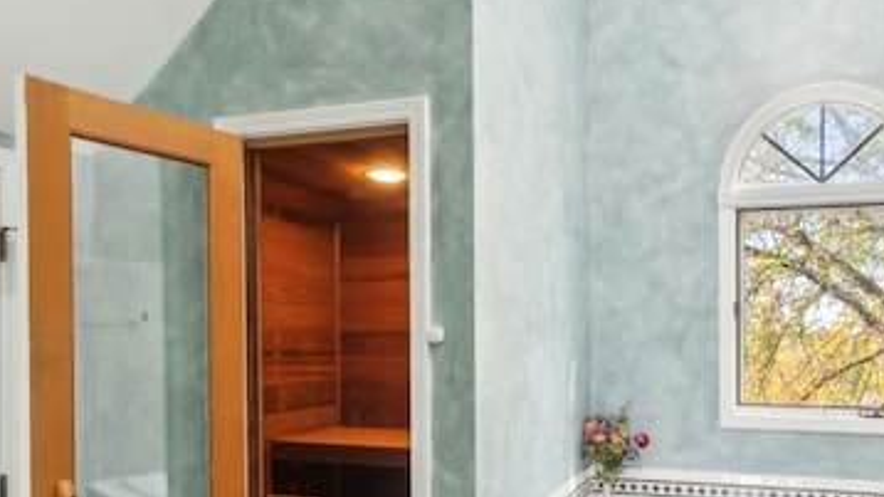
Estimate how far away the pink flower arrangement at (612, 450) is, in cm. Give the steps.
Opposite edges: (584, 419), (623, 471)
Actual size ≈ 28.1 cm
Size in the image = √((623 - 584)² + (471 - 419)²) = 65 px
Focal length ≈ 730 px
Depth = focal length · actual size / size in the image = 730 · 28.1 / 65 = 315.6 cm
